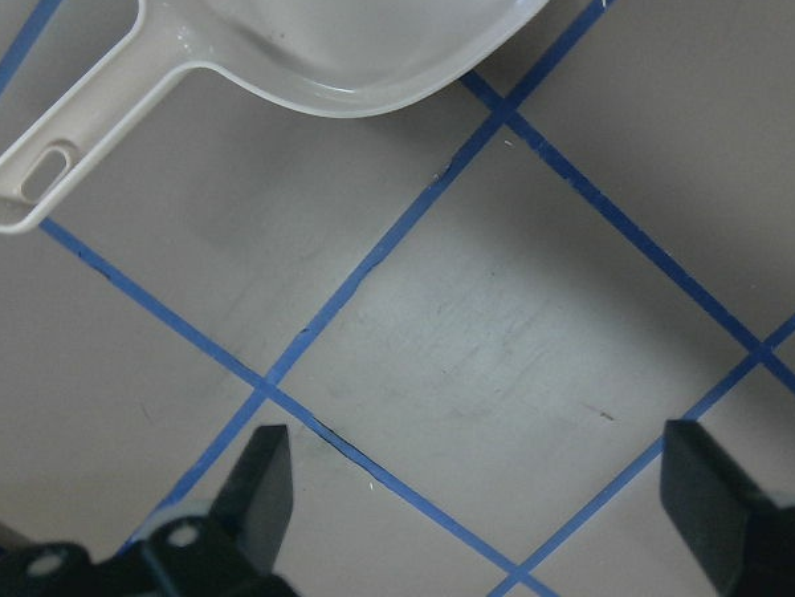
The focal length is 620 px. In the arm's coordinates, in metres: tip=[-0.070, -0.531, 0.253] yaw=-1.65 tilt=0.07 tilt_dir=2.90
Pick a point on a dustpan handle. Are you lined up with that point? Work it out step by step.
Dustpan handle: pixel (44, 165)
Going straight down, the gripper lands at: (460, 235)
Offset right in the picture ≈ -0.221 m
Offset up in the picture ≈ 0.055 m
Picture right, in the arm's axes = (cos(yaw), sin(yaw)) = (cos(-1.65), sin(-1.65)) = (-0.079, -0.997)
Picture up, in the arm's axes = (-sin(yaw), cos(yaw)) = (0.997, -0.079)
Move = offset right · picture right + offset up · picture up = -0.221 · (-0.079, -0.997) + 0.055 · (0.997, -0.079) = (0.072, 0.216) m
Target = tip + move = (-0.070, -0.531) + (0.072, 0.216) = (0.002, -0.315) m
Distance to move = √(0.072² + 0.216²) = 0.228 m
Lined up (within 0.02 m)? 0.228 ≥ 0.02, so no
